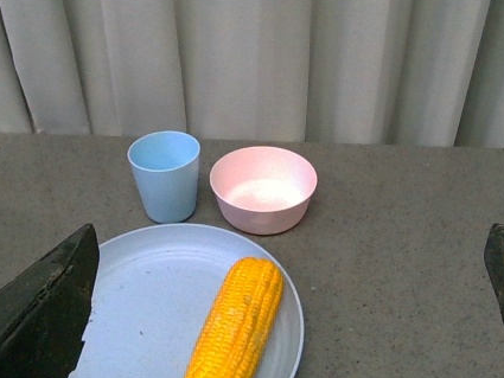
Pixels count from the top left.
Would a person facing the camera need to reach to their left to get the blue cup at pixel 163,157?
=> no
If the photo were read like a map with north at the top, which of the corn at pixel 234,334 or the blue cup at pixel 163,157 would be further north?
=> the blue cup
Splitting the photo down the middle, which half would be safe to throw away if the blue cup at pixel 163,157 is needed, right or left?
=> right
